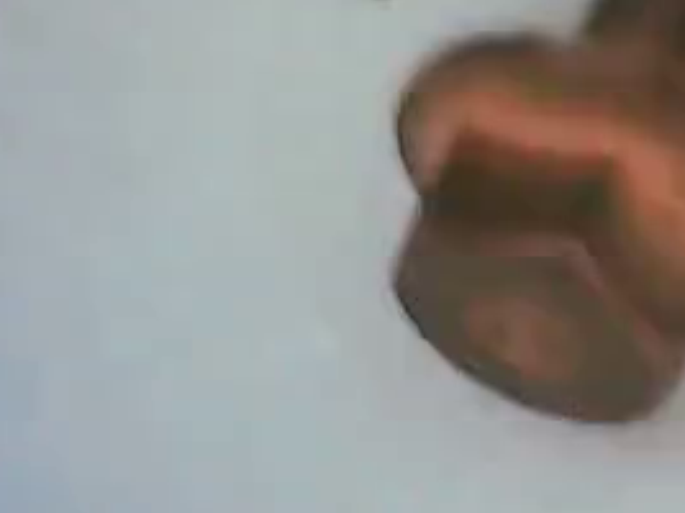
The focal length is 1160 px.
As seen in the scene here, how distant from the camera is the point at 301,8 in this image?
0.517ft

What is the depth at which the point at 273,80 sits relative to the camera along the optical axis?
163mm

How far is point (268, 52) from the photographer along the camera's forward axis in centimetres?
16.1

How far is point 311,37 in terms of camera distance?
159mm

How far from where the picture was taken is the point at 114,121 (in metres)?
0.17
